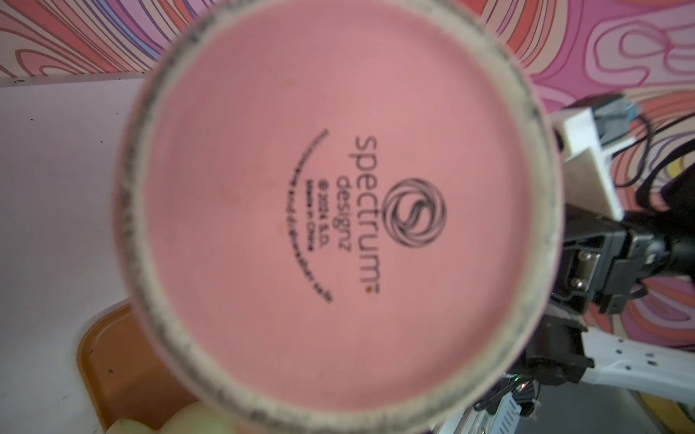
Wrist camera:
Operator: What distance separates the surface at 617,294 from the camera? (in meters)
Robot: 0.177
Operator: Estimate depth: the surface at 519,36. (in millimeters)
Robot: 518
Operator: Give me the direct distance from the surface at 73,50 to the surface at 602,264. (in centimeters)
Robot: 69.7
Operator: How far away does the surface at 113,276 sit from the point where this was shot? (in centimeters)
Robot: 29.4
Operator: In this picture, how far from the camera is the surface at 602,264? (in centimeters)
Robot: 17.1
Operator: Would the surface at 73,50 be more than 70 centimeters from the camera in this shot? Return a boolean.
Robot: False
